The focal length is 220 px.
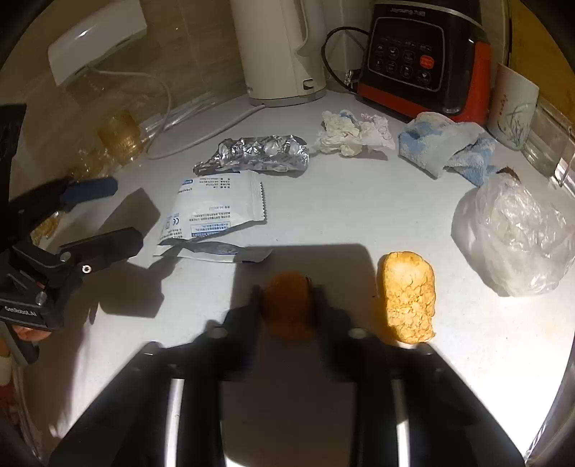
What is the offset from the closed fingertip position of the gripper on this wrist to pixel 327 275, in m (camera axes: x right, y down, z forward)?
(0.026, -0.011, 0.012)

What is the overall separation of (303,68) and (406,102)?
16.4 cm

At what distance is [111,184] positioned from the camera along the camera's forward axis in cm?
14.9

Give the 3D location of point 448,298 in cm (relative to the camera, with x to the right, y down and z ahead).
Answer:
(10.7, 4.1, 11.4)

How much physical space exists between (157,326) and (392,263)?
16.7 cm

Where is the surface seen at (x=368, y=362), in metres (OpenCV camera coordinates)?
(0.027, 0.042, 0.062)

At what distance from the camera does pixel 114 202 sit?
0.814 ft

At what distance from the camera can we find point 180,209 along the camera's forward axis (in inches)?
6.21

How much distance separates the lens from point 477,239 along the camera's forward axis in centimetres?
13.3

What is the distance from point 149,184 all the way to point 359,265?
272 millimetres

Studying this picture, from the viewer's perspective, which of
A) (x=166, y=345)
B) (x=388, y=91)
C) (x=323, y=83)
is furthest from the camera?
(x=323, y=83)

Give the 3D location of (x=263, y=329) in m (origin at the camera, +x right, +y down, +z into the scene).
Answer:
(-0.014, 0.056, 0.126)

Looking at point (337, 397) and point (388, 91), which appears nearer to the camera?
point (337, 397)

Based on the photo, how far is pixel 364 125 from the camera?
191 mm

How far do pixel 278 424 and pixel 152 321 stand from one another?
114mm

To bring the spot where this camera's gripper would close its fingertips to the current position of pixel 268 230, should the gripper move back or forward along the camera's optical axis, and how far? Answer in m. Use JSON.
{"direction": "forward", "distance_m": 0.041}

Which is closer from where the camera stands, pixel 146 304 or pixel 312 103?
pixel 146 304

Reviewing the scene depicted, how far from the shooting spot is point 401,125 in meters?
0.25

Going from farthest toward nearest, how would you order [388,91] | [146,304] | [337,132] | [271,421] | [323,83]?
1. [323,83]
2. [388,91]
3. [337,132]
4. [146,304]
5. [271,421]

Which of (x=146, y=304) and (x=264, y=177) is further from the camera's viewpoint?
(x=264, y=177)

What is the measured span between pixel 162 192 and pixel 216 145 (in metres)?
0.10

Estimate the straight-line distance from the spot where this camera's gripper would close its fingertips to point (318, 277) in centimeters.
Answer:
2.5

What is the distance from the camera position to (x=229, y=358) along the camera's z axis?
72mm

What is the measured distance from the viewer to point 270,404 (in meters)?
0.10

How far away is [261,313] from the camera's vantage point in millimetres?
111

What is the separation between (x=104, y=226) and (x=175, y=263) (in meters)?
0.16

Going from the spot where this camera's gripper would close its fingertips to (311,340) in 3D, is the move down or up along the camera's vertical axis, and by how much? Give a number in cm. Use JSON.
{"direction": "down", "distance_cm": 2.3}
